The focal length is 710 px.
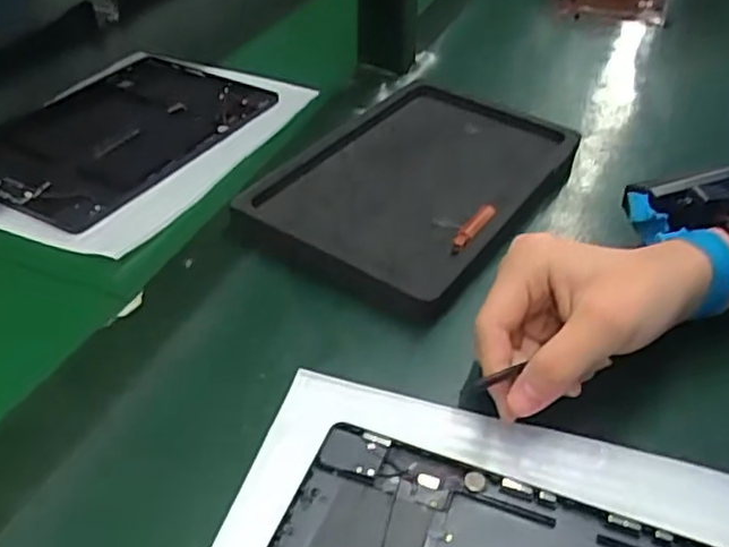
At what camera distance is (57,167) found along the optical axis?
0.540 meters

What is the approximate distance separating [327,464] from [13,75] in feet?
1.849

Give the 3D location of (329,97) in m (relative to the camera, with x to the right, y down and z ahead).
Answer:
(-0.030, -0.154, 0.622)

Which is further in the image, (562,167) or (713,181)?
(562,167)

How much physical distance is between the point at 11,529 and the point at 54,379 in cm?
8.5

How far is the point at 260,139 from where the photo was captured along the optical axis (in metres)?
0.577

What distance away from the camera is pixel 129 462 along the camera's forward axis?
0.343m

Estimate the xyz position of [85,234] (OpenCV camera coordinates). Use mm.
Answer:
(-187, -26, 479)

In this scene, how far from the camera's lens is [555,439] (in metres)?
0.354

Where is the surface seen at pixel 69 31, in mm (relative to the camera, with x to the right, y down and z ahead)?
(-299, -246, 726)

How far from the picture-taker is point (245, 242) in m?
0.463

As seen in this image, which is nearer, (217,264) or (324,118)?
(217,264)

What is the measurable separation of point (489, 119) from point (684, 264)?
25.5cm

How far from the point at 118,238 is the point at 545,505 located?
314 millimetres

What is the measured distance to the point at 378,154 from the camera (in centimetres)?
52.8

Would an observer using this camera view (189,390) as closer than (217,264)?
Yes

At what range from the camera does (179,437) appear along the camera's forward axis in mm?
355

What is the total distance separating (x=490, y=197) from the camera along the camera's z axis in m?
0.496

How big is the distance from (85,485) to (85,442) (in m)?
0.023

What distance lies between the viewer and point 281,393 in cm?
37.2

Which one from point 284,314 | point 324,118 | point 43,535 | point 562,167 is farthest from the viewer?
point 324,118

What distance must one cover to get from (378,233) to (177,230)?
13.1cm

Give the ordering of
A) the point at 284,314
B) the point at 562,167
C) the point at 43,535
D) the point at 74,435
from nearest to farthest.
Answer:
the point at 43,535, the point at 74,435, the point at 284,314, the point at 562,167
